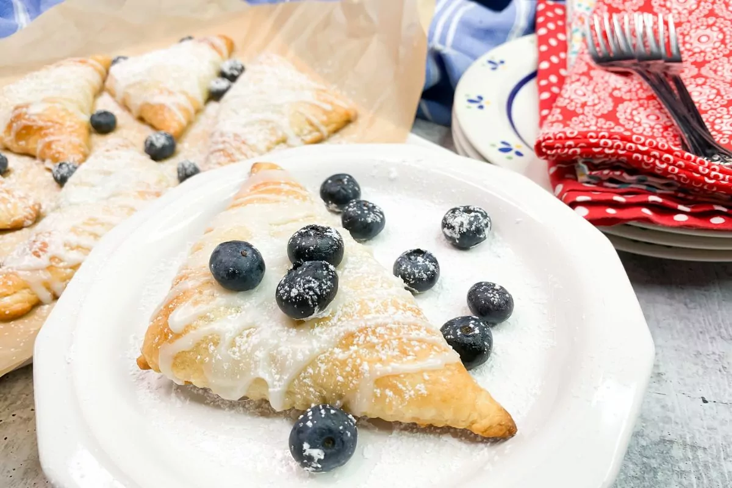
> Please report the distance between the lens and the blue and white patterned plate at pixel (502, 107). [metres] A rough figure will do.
Roughly 0.48 m from the viewpoint.
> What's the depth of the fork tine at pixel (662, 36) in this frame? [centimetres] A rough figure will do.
Approximately 47 cm.
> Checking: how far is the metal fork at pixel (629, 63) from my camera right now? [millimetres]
It's about 462 mm away.
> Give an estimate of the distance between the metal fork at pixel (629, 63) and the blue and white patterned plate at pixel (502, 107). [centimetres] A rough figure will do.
My estimate is 8 cm.
